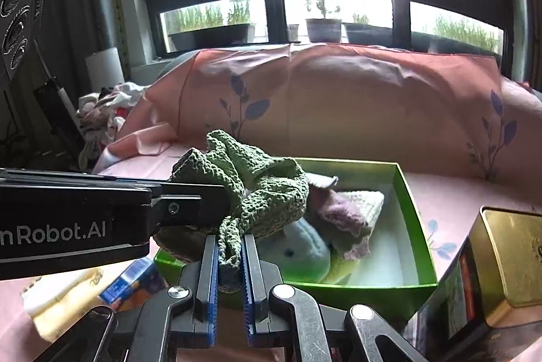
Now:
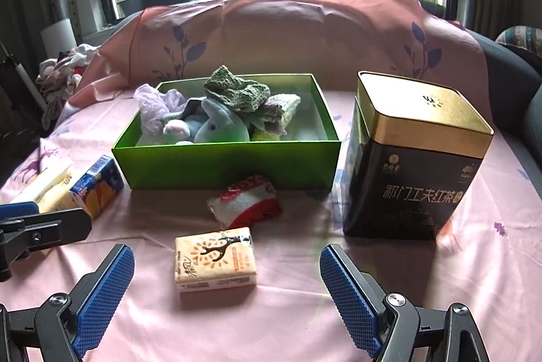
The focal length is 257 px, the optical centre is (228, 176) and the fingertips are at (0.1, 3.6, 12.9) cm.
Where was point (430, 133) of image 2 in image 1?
[537, 309]
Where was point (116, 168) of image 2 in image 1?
[158, 275]
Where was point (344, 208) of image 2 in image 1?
[418, 345]
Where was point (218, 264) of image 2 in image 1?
out of view
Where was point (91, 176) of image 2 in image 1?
[127, 284]
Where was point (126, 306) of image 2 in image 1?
out of view
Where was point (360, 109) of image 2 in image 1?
[476, 265]
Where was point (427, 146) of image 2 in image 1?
[529, 320]
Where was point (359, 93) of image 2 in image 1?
[476, 240]
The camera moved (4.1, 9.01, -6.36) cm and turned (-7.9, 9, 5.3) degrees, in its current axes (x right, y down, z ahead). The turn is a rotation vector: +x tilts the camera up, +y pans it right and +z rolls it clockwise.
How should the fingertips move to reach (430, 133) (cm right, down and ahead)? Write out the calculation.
In image 1: (537, 309)
Lens distortion: too large to triangulate
Depth ≈ 14.7 cm
Right of the camera ≈ 15.2 cm
Down from the camera ≈ -3.2 cm
Offset = (right, down, depth) − fingertips = (15.2, -3.2, 14.7) − (0.1, 3.6, 12.9) = (15.1, -6.8, 1.8) cm
Between the fingers? no
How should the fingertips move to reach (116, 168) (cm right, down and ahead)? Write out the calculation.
In image 1: (158, 275)
Lens distortion: too large to triangulate
Depth ≈ 32.6 cm
Right of the camera ≈ -15.2 cm
Down from the camera ≈ -1.0 cm
Offset = (right, down, depth) − fingertips = (-15.2, -1.0, 32.6) − (0.1, 3.6, 12.9) = (-15.3, -4.6, 19.7) cm
Between the fingers? no
